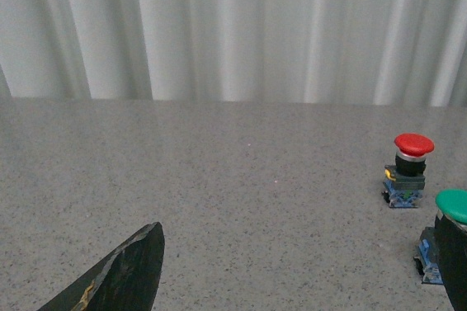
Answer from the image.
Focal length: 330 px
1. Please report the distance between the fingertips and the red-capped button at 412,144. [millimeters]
270
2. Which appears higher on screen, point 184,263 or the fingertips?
the fingertips
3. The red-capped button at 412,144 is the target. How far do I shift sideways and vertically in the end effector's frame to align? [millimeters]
right by 140, then down by 84
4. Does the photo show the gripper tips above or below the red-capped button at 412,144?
below
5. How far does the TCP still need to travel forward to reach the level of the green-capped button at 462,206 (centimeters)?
11.4
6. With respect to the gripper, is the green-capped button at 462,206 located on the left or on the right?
right
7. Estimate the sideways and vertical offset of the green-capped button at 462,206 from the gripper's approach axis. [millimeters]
right by 137, then down by 84
